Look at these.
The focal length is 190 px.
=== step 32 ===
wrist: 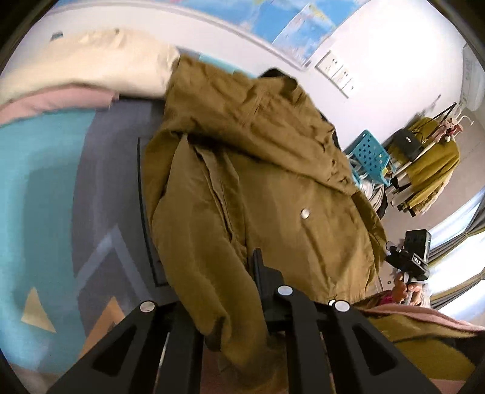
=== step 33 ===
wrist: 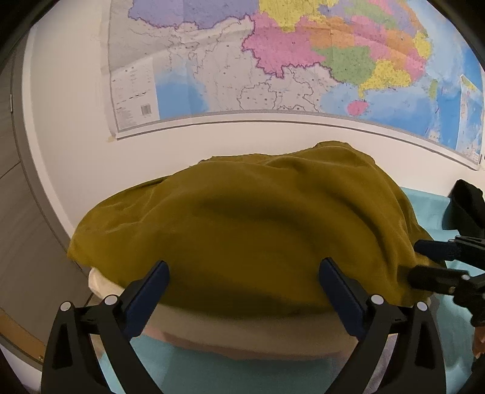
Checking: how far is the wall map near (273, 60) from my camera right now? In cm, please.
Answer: ~23.5 centimetres
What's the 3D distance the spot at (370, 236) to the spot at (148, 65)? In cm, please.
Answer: ~45.5 centimetres
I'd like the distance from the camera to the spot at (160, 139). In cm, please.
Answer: ~37.3 centimetres
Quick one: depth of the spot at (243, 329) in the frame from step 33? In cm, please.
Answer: ~11.8 centimetres
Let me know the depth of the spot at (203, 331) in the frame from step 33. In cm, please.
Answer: ~12.4 centimetres
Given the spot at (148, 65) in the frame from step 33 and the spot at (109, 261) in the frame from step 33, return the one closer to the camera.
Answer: the spot at (109, 261) in the frame from step 33
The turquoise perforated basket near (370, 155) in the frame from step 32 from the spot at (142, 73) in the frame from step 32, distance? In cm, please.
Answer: ~107.0 centimetres
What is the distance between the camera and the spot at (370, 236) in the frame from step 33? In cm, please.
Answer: ~12.4 centimetres
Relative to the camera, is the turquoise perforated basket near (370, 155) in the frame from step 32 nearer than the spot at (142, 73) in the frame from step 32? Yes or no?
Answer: no
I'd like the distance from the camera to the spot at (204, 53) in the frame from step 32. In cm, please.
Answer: ~35.7 centimetres
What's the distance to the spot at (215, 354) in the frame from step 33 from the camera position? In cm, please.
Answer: ~13.8 centimetres
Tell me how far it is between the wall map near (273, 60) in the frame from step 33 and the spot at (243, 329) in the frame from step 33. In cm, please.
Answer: ~35.9 centimetres
